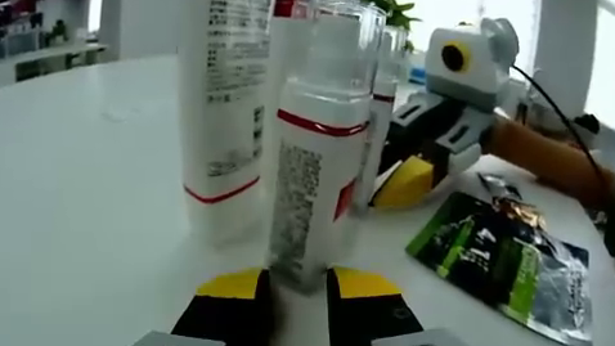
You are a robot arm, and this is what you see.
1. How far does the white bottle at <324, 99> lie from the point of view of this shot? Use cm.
8.1 cm
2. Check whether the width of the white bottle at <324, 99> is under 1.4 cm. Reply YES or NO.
NO
